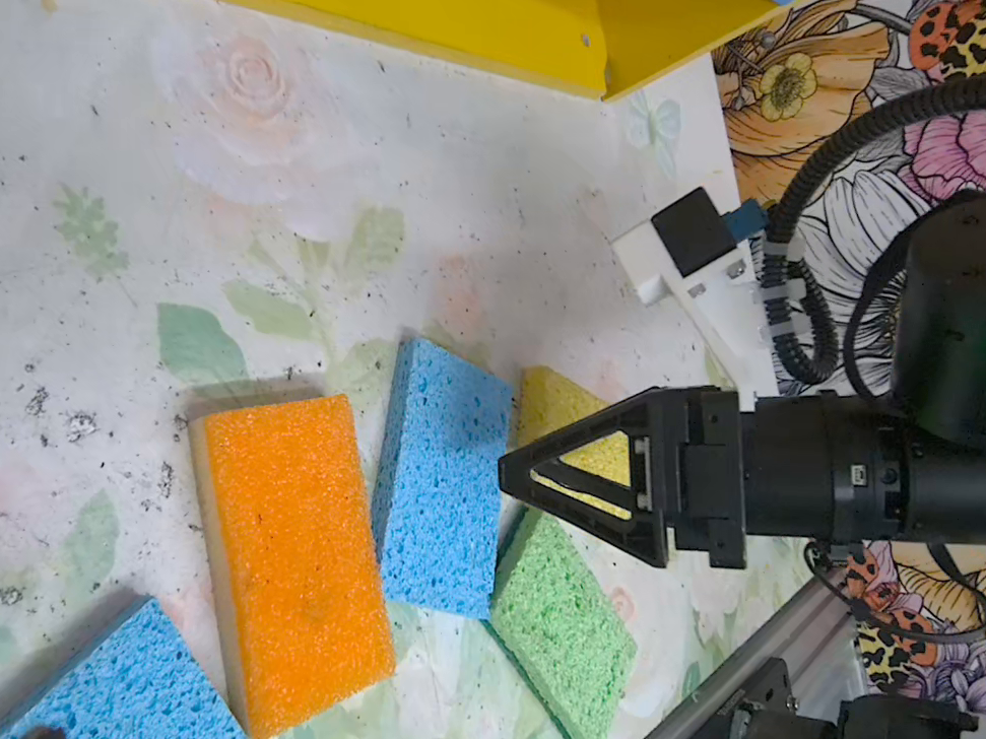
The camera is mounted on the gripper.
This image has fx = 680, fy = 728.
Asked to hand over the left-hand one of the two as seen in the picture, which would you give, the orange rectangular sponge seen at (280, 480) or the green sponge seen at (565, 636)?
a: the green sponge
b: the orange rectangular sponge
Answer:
b: the orange rectangular sponge
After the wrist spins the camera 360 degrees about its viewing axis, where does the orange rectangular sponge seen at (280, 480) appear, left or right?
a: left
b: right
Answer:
a: left
